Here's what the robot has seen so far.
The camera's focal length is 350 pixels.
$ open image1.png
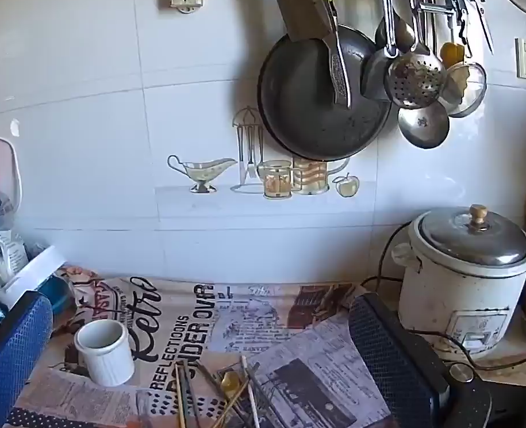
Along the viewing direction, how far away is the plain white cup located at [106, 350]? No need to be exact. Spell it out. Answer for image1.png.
nineteen inches
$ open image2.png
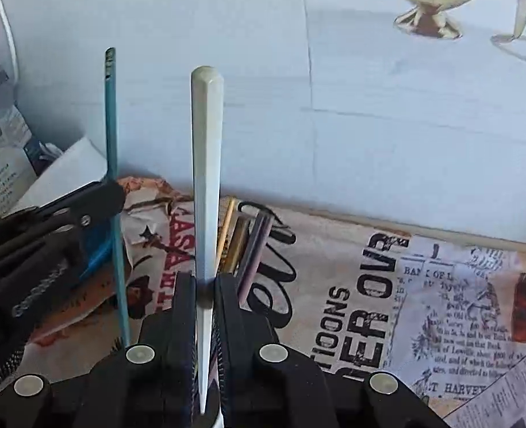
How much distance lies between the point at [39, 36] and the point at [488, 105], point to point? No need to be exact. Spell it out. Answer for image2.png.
eighteen inches
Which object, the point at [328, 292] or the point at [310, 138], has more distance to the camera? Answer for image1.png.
the point at [328, 292]
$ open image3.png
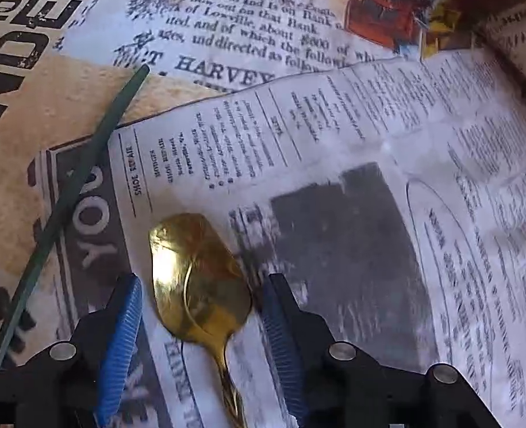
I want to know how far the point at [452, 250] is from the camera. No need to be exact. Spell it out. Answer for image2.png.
thirteen inches
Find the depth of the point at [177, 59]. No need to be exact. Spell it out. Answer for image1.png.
twenty-three inches
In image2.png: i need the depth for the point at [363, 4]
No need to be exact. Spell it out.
nine inches
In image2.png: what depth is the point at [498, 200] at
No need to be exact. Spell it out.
twelve inches
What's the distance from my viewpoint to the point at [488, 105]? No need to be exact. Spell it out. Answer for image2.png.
ten inches
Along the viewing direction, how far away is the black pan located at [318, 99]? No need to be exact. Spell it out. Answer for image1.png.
twenty-one inches
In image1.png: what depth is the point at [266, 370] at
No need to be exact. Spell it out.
twenty-two inches
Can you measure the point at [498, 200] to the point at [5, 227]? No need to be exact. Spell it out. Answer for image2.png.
sixteen inches
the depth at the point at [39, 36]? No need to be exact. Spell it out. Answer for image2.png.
twelve inches
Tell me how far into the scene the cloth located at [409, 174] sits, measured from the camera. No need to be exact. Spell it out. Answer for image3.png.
six inches
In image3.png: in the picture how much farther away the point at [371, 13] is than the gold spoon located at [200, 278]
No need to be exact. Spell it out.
three inches
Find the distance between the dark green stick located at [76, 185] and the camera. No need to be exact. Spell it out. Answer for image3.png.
five inches
